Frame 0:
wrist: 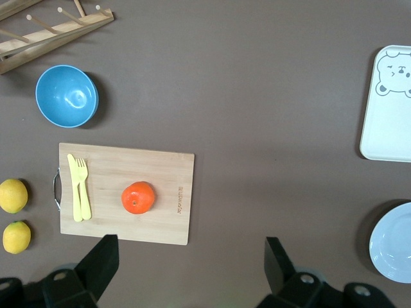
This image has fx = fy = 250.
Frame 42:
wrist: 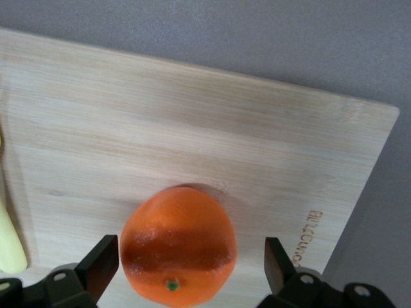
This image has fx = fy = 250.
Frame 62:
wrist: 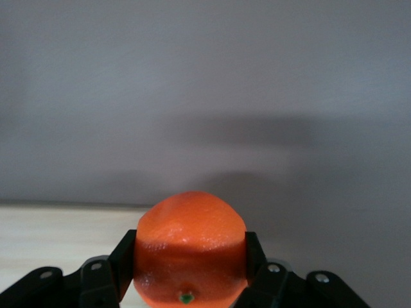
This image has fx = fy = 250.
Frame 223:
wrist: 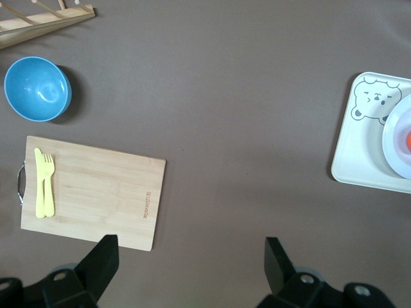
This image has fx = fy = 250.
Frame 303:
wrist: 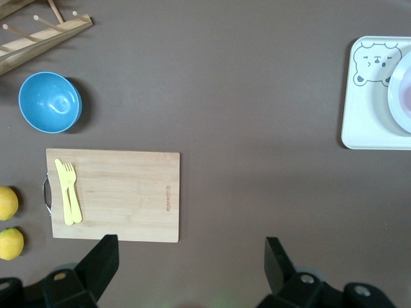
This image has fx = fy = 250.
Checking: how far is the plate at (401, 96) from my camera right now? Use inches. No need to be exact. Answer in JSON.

{"estimate_in": 24}

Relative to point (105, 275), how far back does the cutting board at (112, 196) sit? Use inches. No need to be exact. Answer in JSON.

{"estimate_in": 19}

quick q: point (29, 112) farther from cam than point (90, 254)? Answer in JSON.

{"estimate": true}

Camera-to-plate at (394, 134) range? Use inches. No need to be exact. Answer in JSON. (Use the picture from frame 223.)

{"estimate_in": 23}

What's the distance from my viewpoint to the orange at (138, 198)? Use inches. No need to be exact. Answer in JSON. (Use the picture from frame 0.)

{"estimate_in": 22}

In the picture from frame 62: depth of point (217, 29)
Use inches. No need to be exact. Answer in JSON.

{"estimate_in": 9}

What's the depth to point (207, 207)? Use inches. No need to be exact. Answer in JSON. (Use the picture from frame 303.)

{"estimate_in": 26}

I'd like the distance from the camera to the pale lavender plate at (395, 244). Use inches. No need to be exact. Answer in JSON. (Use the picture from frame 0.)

{"estimate_in": 25}

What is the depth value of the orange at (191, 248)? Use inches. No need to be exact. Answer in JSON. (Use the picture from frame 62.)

{"estimate_in": 5}

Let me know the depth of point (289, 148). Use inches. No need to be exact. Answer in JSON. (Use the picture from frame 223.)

{"estimate_in": 24}

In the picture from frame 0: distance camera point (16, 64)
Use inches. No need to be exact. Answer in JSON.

{"estimate_in": 22}

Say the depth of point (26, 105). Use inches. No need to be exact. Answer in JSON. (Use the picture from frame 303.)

{"estimate_in": 22}

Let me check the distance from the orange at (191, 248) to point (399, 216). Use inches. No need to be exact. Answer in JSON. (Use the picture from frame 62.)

{"estimate_in": 10}

